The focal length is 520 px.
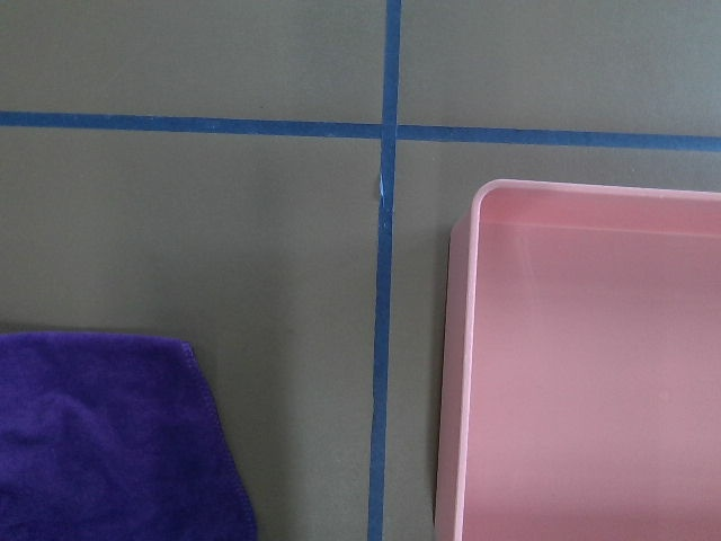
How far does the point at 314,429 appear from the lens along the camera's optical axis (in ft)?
1.177

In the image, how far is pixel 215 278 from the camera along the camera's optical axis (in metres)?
0.357

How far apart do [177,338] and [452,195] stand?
0.213m

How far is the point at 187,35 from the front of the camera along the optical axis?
35.6cm

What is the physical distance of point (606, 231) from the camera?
0.353m

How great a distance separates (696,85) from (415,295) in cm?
24.4

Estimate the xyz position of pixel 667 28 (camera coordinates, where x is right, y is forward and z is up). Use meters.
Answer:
(0.212, 0.360, 0.167)

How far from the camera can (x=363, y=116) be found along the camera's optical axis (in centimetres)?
35.8

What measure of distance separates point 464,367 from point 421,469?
137 mm

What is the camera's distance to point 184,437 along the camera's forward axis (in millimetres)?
354

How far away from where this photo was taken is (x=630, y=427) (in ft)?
1.161

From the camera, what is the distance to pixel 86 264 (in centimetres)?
35.6

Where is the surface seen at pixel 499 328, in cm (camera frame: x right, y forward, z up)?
(9.4, 35.4, -4.1)

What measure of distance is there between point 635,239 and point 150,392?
0.345 metres

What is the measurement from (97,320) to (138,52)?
0.186 metres

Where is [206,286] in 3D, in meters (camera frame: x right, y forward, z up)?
(-0.106, 0.357, -0.012)

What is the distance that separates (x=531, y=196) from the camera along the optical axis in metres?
0.278

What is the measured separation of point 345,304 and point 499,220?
119 millimetres
